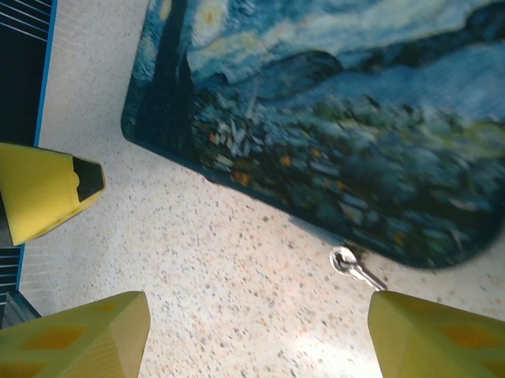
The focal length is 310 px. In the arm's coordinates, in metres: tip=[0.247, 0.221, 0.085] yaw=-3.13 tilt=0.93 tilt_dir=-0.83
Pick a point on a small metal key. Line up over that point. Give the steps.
Small metal key: at (344, 261)
Going straight down, the gripper lands at: (360, 284)
Error right in the image ≈ -0.007 m
Error up in the image ≈ 0.011 m
Image right, in the arm's axes = (cos(yaw), sin(yaw)) = (cos(-3.13), sin(-3.13)) = (-1.000, -0.012)
Image up, in the arm's axes = (-sin(yaw), cos(yaw)) = (0.012, -1.000)
Move = error right × image right + error up × image up = -0.007 × (-1.000, -0.012) + 0.011 × (0.012, -1.000) = (0.007, -0.011) m
Target = tip + move = (0.247, 0.221) + (0.007, -0.011) = (0.254, 0.210) m
Length of the move = √(0.007² + (-0.011)²) = 0.013 m
Lined up to begin with (within 0.02 m)? 0.013 < 0.02, so yes
